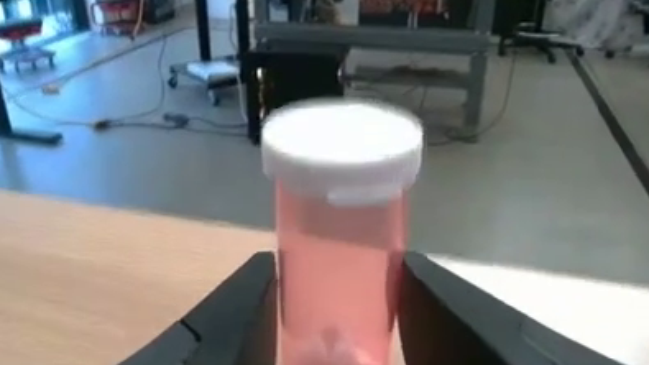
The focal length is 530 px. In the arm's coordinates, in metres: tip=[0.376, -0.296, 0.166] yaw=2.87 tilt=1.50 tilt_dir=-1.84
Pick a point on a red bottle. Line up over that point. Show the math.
Red bottle: pixel (340, 280)
Where the gripper would land: (344, 270)
Gap right in the picture ~ -0.002 m
Gap up in the picture ~ -0.016 m
Picture right, in the arm's axes = (cos(yaw), sin(yaw)) = (cos(2.87), sin(2.87)) = (-0.963, 0.268)
Picture up, in the arm's axes = (-sin(yaw), cos(yaw)) = (-0.268, -0.963)
Move = gap right * picture right + gap up * picture up = -0.002 * (-0.963, 0.268) + (-0.016) * (-0.268, -0.963) = (0.006, 0.015) m
Goal = tip + move = (0.376, -0.296) + (0.006, 0.015) = (0.382, -0.281) m
Length of the move = sqrt(0.006**2 + 0.015**2) = 0.016 m
Lined up to begin with (within 0.02 m)? 0.016 < 0.02, so yes
